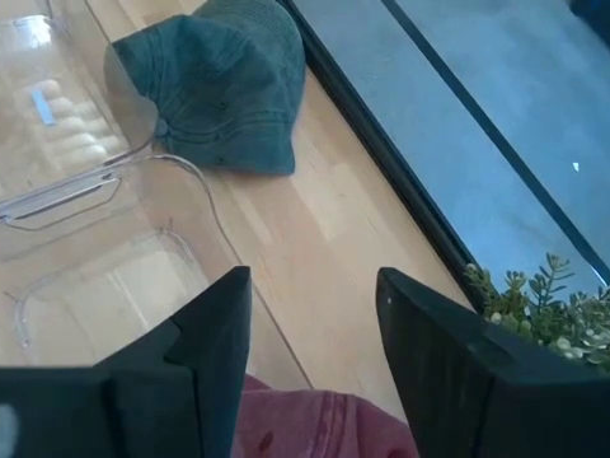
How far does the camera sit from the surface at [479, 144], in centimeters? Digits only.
176.7

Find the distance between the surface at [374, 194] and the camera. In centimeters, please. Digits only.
44.3

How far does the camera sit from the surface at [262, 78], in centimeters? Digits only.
39.3

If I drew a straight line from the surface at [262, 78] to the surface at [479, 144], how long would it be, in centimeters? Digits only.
158.3

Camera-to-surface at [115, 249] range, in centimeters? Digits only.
34.2

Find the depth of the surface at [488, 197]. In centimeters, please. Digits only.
167.3

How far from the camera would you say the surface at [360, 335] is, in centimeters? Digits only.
38.3

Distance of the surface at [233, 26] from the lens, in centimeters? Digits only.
38.6

